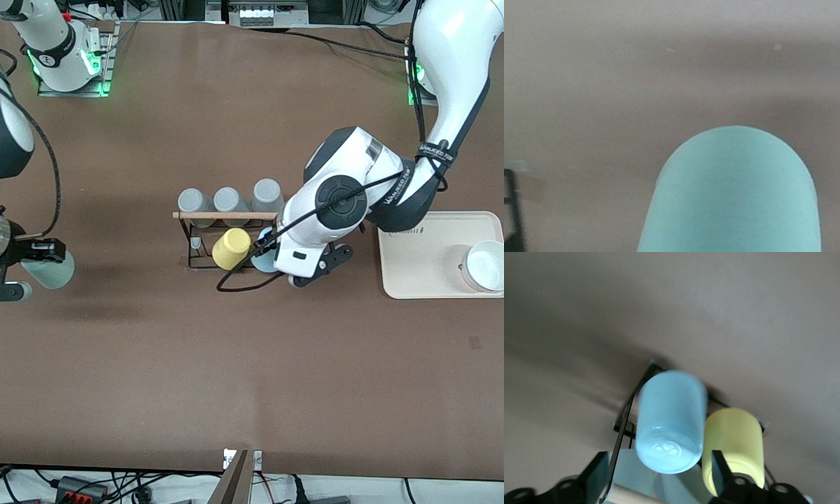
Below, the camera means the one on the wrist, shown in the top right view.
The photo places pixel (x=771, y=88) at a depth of 15 inches.
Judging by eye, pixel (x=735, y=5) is 15 inches from the camera.
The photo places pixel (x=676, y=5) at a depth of 15 inches.
